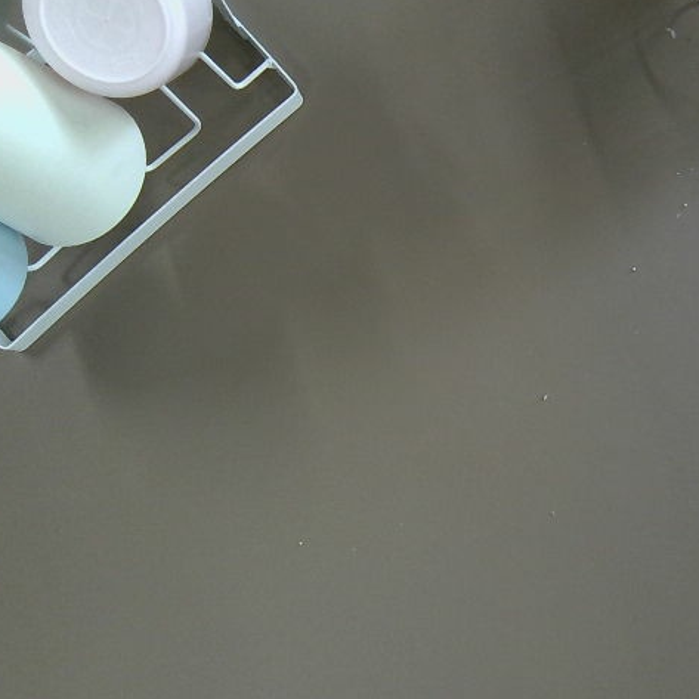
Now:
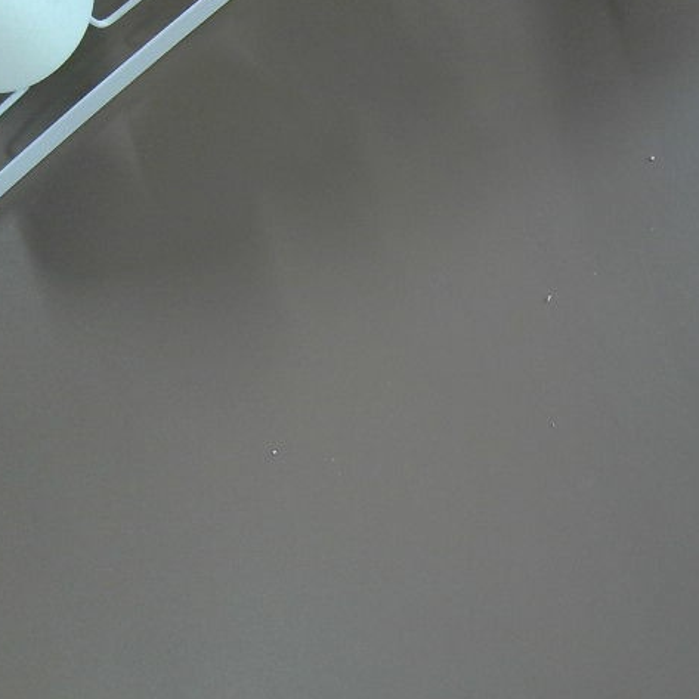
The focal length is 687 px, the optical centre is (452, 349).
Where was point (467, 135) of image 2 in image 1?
[468, 253]
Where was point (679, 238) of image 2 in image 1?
[661, 340]
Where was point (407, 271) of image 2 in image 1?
[417, 375]
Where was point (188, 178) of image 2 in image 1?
[223, 298]
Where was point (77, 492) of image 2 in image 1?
[125, 582]
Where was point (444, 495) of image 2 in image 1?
[455, 580]
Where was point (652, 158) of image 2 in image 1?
[634, 269]
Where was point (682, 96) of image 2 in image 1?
[658, 213]
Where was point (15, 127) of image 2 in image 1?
[72, 258]
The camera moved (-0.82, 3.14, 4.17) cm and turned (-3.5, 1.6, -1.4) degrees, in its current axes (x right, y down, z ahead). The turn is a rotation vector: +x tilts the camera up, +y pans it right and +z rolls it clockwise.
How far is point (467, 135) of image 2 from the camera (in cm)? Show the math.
Match in image 1: (468, 253)
Lens distortion: small
Without the rotation = (468, 253) rotated by (3.5, -1.6, 1.4) degrees = (452, 210)
Shift in y = 210 − 135 = 75 px
Pixels from centre = 210 − 349 = -139 px
Depth = (focal length × move down − pixels from centre × move ahead) ÷ shift = (687 × 3.14 − (-139) × 4.17) ÷ 75 = (2157.18 − (-579.63)) ÷ 75 = 2736.81 ÷ 75 = 36.5 cm
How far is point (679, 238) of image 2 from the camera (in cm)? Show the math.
Match in image 1: (661, 340)
Lens distortion: small
Without the rotation = (661, 340) rotated by (3.5, -1.6, 1.4) degrees = (641, 303)
Shift in y = 303 − 238 = 65 px
Pixels from centre = 303 − 349 = -46 px
Depth = (focal length × move down − pixels from centre × move ahead) ÷ shift = (687 × 3.14 − (-46) × 4.17) ÷ 65 = (2157.18 − (-191.82)) ÷ 65 = 2349 ÷ 65 = 36.1 cm
